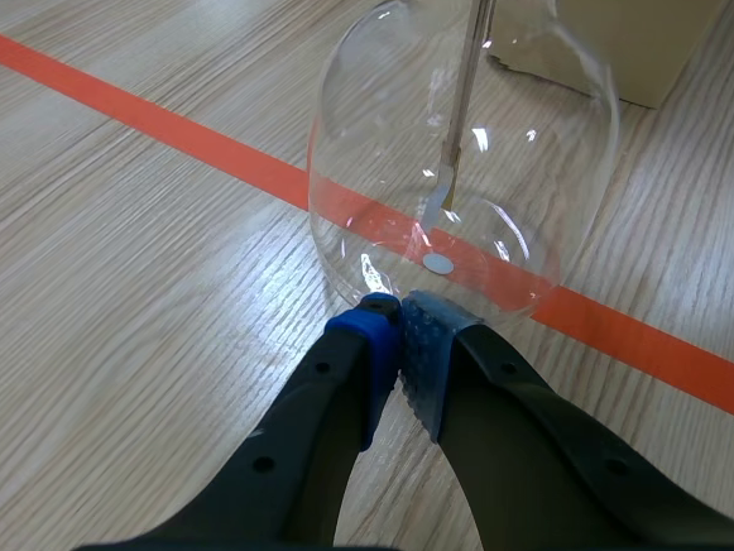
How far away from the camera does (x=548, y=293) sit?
0.624 feet

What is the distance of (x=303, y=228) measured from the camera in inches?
8.31

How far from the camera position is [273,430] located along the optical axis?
86 mm

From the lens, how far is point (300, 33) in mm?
296

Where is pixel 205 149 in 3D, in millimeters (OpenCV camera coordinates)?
(-77, -60, 237)

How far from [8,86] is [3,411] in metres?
0.200

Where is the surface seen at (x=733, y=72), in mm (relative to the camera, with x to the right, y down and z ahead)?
(200, -111, 275)

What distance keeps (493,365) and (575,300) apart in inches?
3.80

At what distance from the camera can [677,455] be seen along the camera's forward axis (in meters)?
0.153

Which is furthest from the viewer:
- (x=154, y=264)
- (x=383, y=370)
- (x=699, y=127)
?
(x=699, y=127)

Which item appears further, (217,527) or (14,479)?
(14,479)

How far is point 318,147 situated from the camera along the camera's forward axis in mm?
259

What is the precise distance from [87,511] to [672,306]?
0.693 feet

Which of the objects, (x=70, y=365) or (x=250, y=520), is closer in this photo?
(x=250, y=520)

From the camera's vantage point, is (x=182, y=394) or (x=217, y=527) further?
(x=182, y=394)

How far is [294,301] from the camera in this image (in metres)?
0.186

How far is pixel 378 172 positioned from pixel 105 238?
0.132 metres

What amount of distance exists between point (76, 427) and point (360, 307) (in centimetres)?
10.4

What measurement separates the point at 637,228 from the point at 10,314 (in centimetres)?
25.2

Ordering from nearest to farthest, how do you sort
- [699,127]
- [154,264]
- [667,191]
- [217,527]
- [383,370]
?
1. [217,527]
2. [383,370]
3. [154,264]
4. [667,191]
5. [699,127]

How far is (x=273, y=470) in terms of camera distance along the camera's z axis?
0.252 feet

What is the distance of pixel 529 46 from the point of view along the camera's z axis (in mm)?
267

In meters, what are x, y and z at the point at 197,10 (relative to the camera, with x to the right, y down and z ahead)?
(-0.106, -0.166, 0.315)
